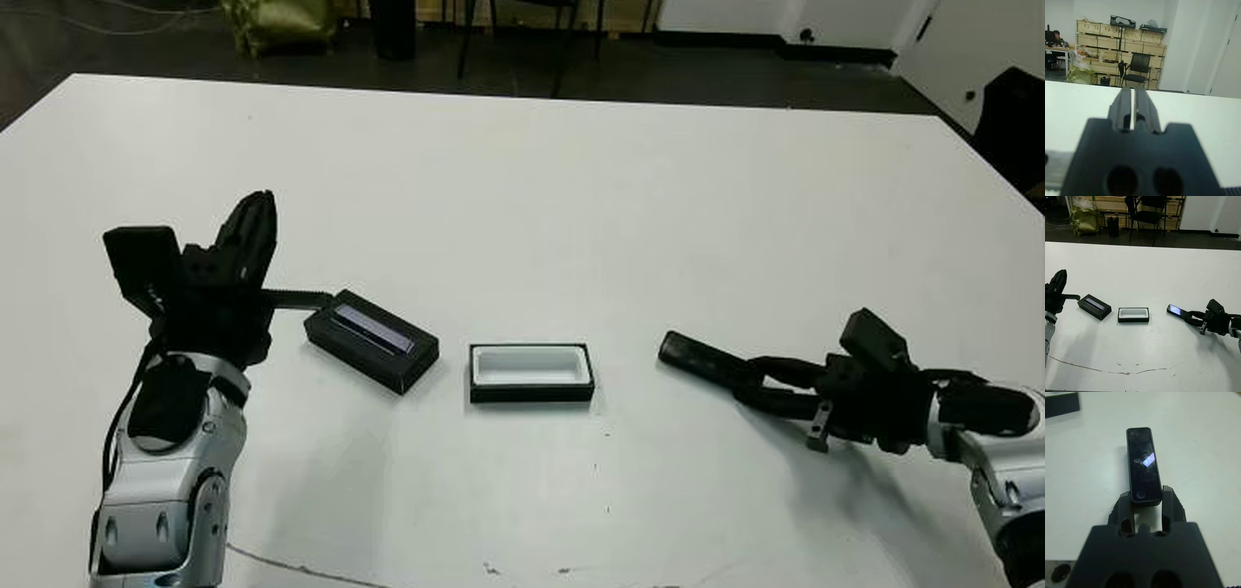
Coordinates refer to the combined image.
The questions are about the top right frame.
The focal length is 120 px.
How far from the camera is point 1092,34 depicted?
2.529 meters

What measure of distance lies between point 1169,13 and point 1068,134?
3194mm

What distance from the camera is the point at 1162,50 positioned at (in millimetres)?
2825

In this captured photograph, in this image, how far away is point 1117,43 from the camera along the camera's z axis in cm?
270.5

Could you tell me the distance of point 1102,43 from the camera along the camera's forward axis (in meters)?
2.637

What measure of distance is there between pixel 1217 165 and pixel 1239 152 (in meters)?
0.097

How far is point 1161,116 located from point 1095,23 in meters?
2.813

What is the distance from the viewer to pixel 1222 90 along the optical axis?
8.977ft

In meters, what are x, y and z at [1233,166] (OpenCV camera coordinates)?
(0.192, 0.145, 0.270)

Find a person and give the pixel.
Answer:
(1056, 35)

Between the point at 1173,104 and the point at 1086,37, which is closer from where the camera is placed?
the point at 1173,104

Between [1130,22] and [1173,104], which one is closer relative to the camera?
[1173,104]

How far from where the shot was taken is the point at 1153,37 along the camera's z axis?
9.544ft

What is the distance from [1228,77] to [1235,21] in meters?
1.158

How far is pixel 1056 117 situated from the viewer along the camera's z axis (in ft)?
1.044

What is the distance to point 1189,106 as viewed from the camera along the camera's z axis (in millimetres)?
523

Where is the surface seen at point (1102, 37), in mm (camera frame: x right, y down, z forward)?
(-905, -1340, 2591)
